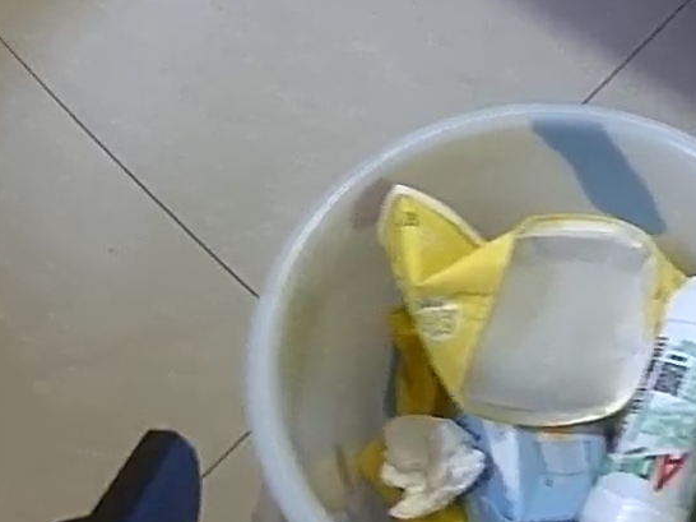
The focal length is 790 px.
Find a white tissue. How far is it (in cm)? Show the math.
Location: (431, 465)
Opposite edges: (433, 416), (433, 512)
Apparent span = 512 − 416 = 96 px
True span ≈ 3.6 cm
Distance = focal length × true span / apparent span = 790 × 3.6 / 96 = 29.6 cm
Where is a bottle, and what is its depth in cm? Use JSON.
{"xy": [636, 511], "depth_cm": 23.3}
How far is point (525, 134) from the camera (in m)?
0.282
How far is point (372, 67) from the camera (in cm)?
67.5
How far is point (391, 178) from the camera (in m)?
0.276
